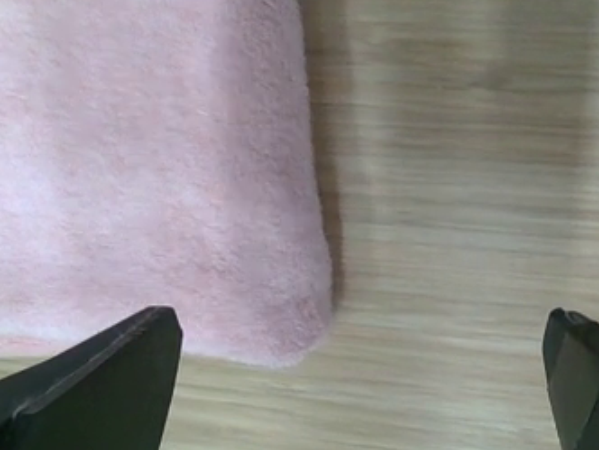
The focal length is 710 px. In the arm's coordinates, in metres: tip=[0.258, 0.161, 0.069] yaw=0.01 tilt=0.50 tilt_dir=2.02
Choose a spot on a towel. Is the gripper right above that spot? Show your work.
Towel: at (53, 136)
Going straight down, the gripper lands at: (409, 219)
Gap right in the image ≈ -0.092 m
Gap up in the image ≈ 0.025 m
Image right, in the arm's axes = (cos(yaw), sin(yaw)) = (cos(0.01), sin(0.01)) = (1.000, 0.010)
Image up, in the arm's axes = (-sin(yaw), cos(yaw)) = (-0.010, 1.000)
Move = gap right * image right + gap up * image up = -0.092 * (1.000, 0.010) + 0.025 * (-0.010, 1.000) = (-0.092, 0.024) m
New position = tip + move = (0.258, 0.161) + (-0.092, 0.024) = (0.166, 0.185) m
Length of the move = sqrt((-0.092)^2 + 0.024^2) = 0.095 m
Lined up (within 0.02 m)? 0.095 >= 0.02, so no
